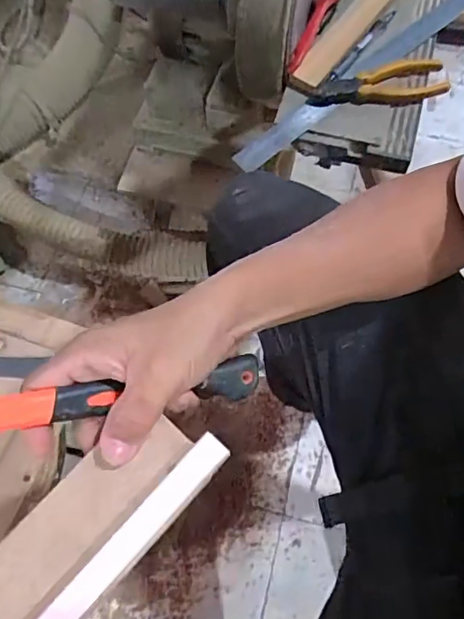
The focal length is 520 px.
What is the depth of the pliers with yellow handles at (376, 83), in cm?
57.7
